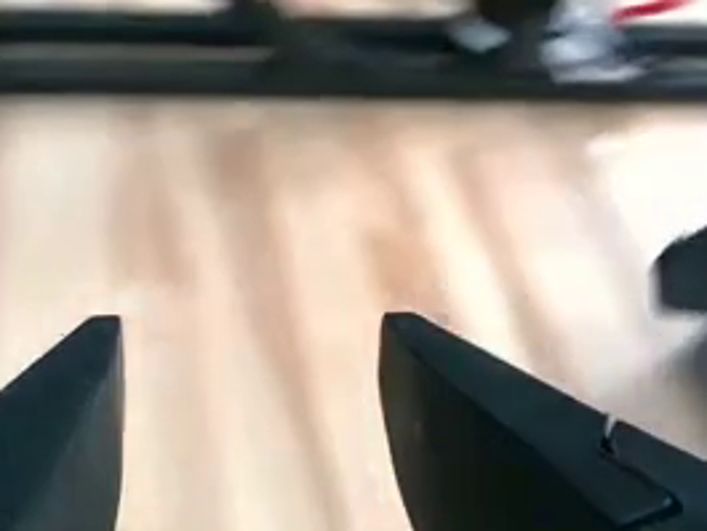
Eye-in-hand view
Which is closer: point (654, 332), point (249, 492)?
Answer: Point (249, 492)
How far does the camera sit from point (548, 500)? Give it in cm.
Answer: 7.9 cm
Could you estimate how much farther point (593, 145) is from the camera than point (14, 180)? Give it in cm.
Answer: 13.3 cm
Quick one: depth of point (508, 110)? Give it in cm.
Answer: 59.4 cm
